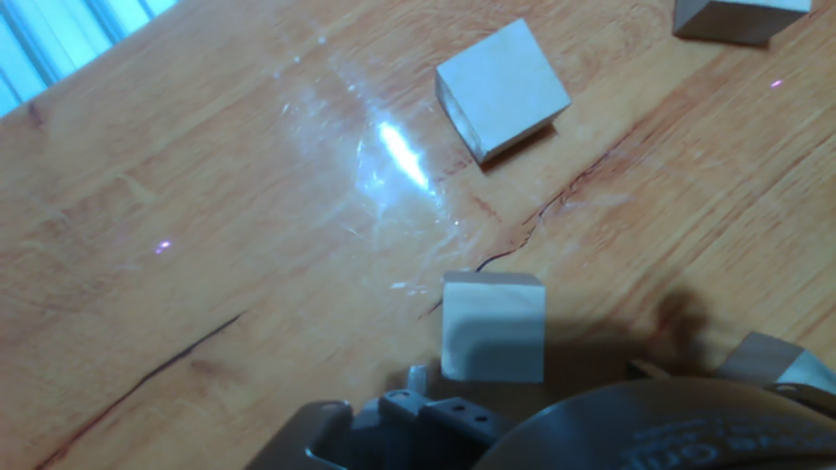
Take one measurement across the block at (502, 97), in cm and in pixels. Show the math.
Physical size ~ 5.1 cm
Edge pixels: (472, 45), (525, 135)
Apparent size = sqrt((525 - 472)**2 + (135 - 45)**2) = 104 px
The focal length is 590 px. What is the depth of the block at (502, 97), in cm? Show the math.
Distance from the camera = focal length * physical size / apparent size = 590 * 5.1 / 104 = 28.9 cm
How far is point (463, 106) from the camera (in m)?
0.287
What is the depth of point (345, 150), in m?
0.337
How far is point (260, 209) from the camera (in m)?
0.337
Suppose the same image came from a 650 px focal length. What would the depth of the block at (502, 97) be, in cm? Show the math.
Distance from the camera = focal length * physical size / apparent size = 650 * 5.1 / 104 = 31.9 cm
